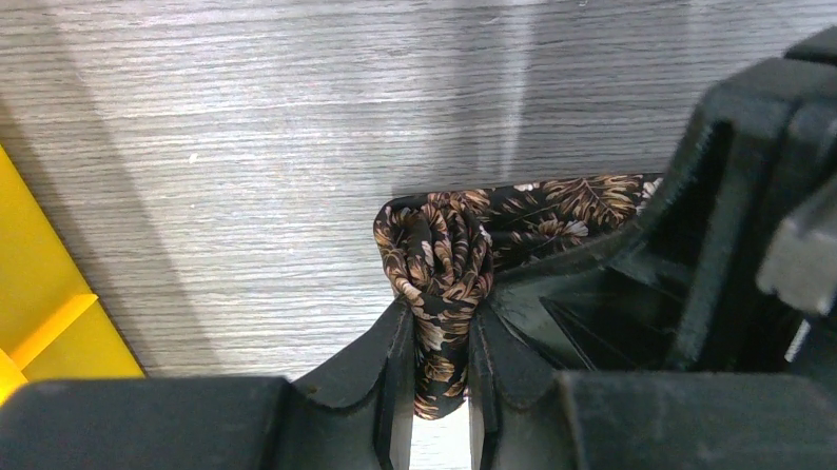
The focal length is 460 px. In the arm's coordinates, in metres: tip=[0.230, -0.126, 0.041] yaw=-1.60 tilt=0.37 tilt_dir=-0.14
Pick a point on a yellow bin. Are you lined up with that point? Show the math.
Yellow bin: at (60, 338)
Where the gripper would land: (439, 306)
Error right in the picture ≈ -0.131 m
Error up in the picture ≈ -0.013 m
Picture right, in the arm's axes = (cos(yaw), sin(yaw)) = (cos(-1.60), sin(-1.60)) = (-0.029, -1.000)
Picture up, in the arm's axes = (-sin(yaw), cos(yaw)) = (1.000, -0.029)
Move = error right * picture right + error up * picture up = -0.131 * (-0.029, -1.000) + (-0.013) * (1.000, -0.029) = (-0.009, 0.131) m
New position = tip + move = (0.230, -0.126) + (-0.009, 0.131) = (0.221, 0.005) m
Distance to move = sqrt((-0.009)^2 + 0.131^2) = 0.131 m
Lined up (within 0.02 m)? 0.131 >= 0.02, so no
